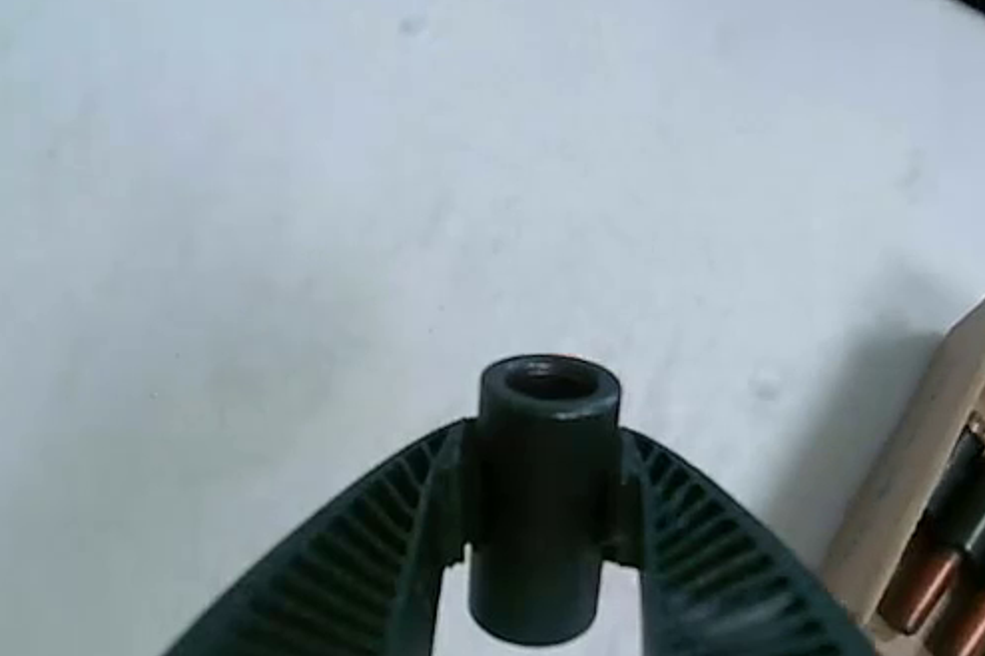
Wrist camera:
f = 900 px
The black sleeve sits 12.6 cm from the camera.
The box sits 28.7 cm from the camera.
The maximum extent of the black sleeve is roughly 4.3 cm.
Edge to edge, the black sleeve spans 2.0 cm.
